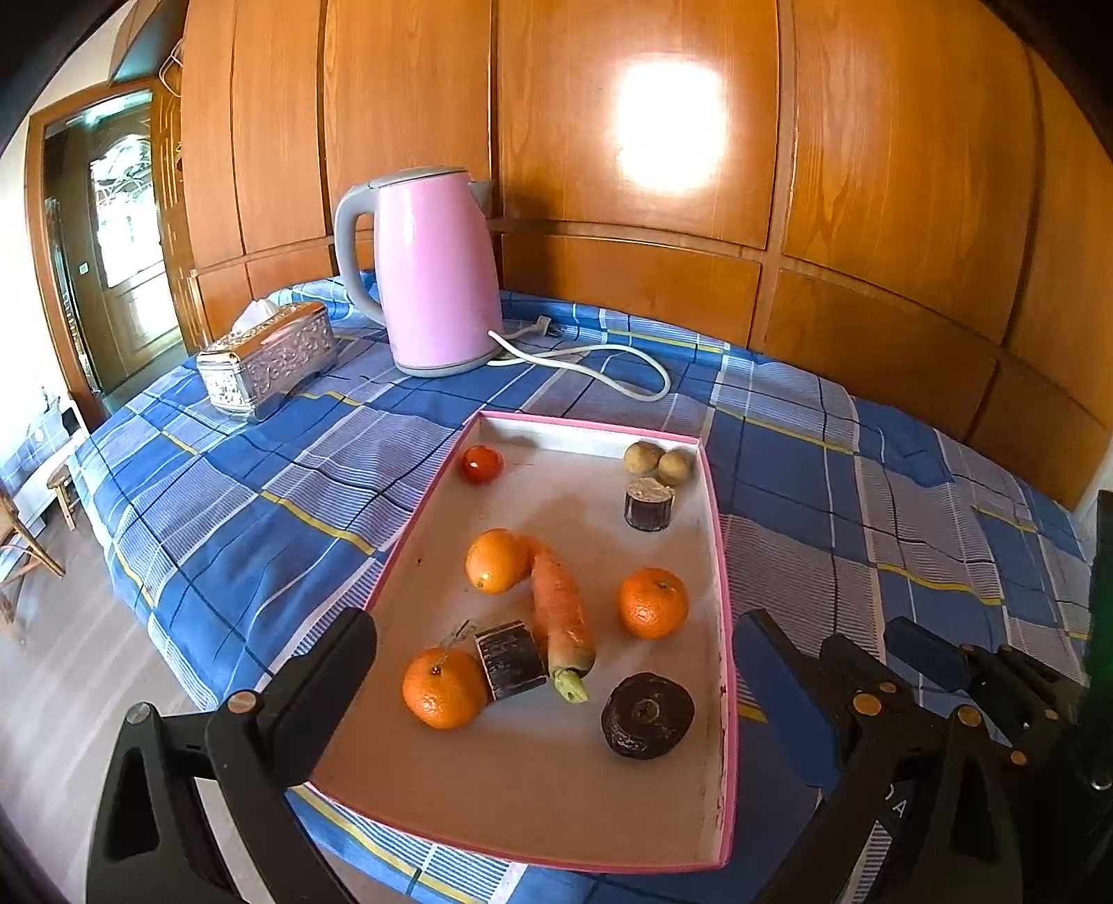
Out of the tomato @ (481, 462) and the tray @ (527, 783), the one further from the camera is the tomato.
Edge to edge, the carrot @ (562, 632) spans 2.5 centimeters.
